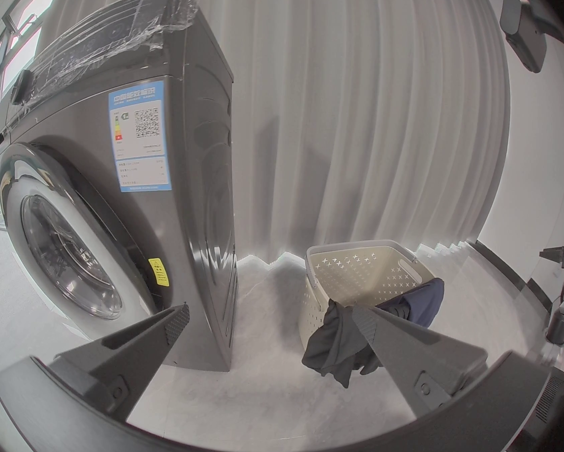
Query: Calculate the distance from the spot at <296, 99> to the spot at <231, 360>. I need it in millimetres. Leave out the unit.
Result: 1000
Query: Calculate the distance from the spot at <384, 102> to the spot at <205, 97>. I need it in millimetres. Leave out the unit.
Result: 752
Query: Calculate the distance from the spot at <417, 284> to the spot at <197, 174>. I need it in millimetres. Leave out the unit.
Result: 671
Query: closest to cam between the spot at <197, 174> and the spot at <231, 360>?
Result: spot at <197, 174>
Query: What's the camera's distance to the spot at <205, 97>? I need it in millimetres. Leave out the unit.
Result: 201
